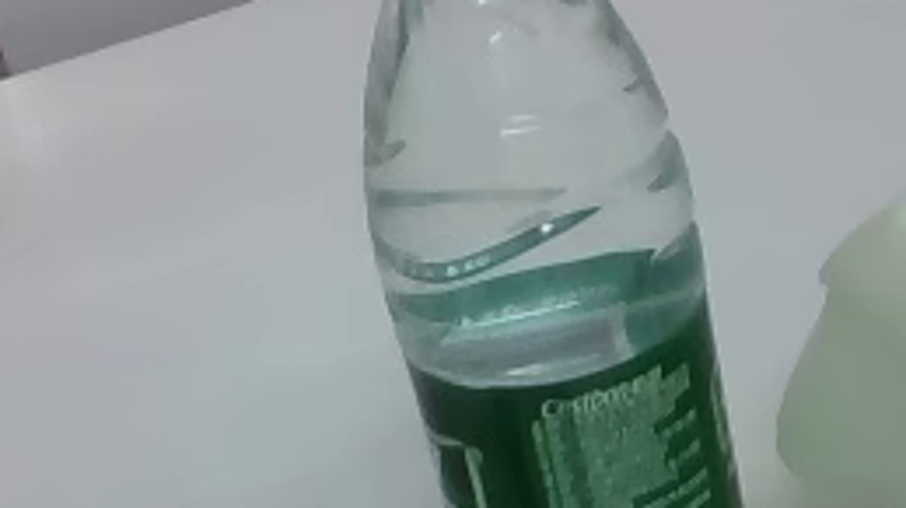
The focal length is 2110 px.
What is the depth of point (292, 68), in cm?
75.4
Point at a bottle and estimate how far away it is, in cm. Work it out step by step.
Pixel: (554, 369)
Opposite edges: (384, 280), (693, 203)
Apparent size = sqrt((693 - 384)^2 + (280 - 203)^2) = 318 px
Actual size ≈ 5.8 cm
Distance from the camera = focal length * actual size / apparent size = 2110 * 5.8 / 318 = 38.5 cm
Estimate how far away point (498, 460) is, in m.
0.390
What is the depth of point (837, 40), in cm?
68.5
